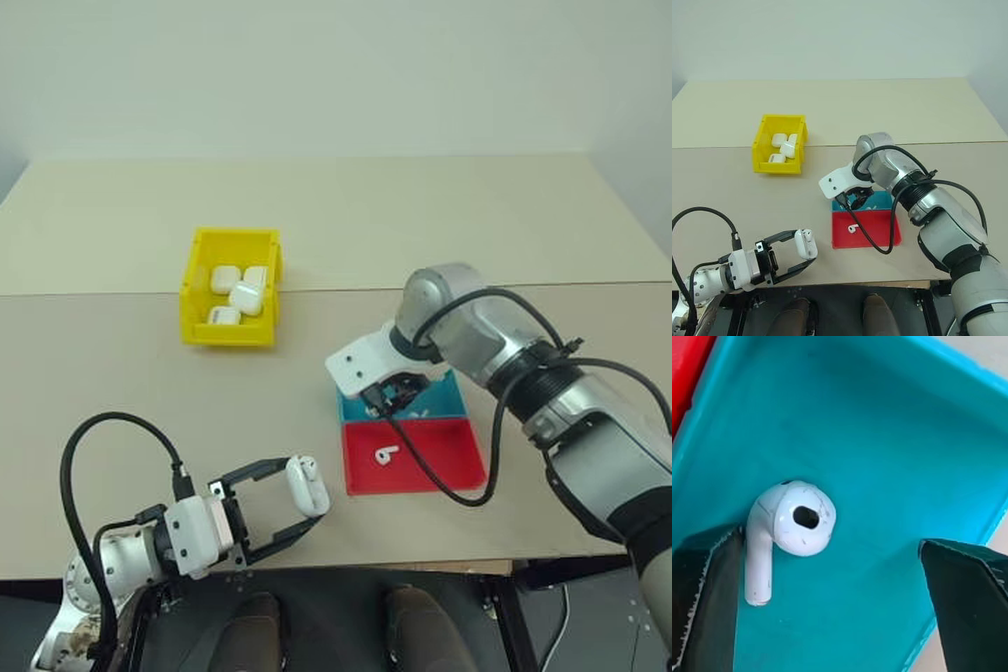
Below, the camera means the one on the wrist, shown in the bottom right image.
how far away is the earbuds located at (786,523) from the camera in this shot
9.2 centimeters.
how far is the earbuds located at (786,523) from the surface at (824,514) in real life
0.8 centimeters.
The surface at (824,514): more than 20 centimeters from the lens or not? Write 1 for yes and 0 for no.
0
